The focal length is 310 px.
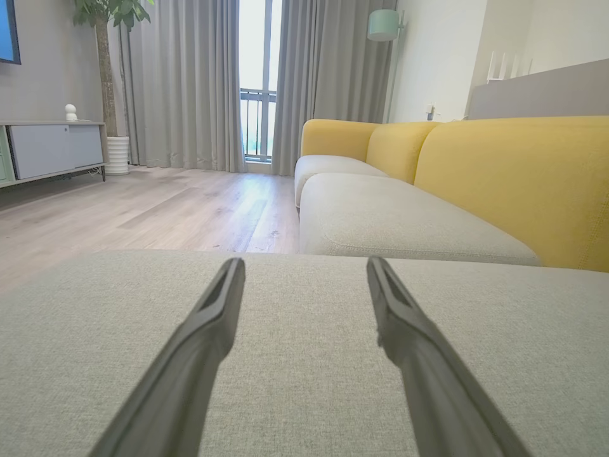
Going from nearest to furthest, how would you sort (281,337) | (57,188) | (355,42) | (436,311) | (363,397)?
1. (363,397)
2. (281,337)
3. (436,311)
4. (57,188)
5. (355,42)

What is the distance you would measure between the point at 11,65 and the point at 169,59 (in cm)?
161.1

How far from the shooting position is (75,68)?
8.705 ft

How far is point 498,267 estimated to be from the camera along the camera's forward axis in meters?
0.525

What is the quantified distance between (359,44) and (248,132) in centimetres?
156.2

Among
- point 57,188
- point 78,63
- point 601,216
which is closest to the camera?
point 601,216

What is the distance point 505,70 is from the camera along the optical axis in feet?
5.607

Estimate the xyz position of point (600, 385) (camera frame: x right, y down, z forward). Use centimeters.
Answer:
(26.1, 13.8, 25.5)

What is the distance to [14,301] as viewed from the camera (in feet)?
1.109

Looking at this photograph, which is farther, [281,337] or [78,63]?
[78,63]

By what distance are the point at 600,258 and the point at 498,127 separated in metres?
0.576

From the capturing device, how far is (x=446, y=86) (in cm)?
208.4

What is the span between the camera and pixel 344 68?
3478 mm

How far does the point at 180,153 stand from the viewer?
144.92 inches

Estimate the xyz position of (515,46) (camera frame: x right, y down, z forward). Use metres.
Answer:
(1.162, -1.004, 1.698)

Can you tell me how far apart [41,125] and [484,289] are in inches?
100.48

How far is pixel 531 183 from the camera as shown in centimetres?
84.4

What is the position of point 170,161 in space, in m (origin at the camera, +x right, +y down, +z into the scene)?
(-1.586, -0.794, 3.693)

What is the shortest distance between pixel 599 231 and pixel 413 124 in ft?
4.593

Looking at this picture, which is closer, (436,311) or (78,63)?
(436,311)

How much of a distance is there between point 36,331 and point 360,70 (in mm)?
3799

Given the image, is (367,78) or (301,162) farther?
(367,78)

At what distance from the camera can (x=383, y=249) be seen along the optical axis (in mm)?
687
